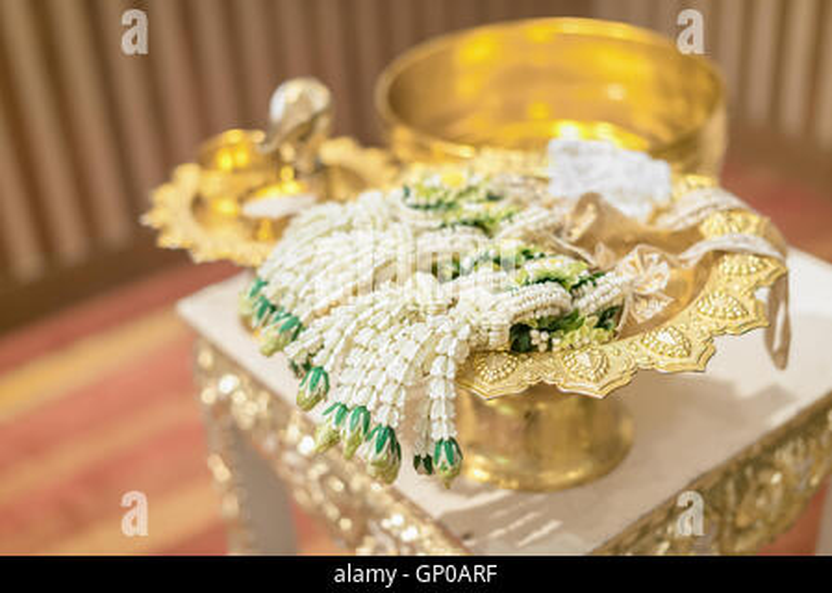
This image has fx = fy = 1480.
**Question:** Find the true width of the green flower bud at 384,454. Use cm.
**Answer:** 1.7 centimetres.

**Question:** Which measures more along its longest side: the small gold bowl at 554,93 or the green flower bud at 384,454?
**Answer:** The small gold bowl.

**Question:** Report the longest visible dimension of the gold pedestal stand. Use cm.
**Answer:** 10.0 centimetres.

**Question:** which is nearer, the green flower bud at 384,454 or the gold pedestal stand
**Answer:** The green flower bud.

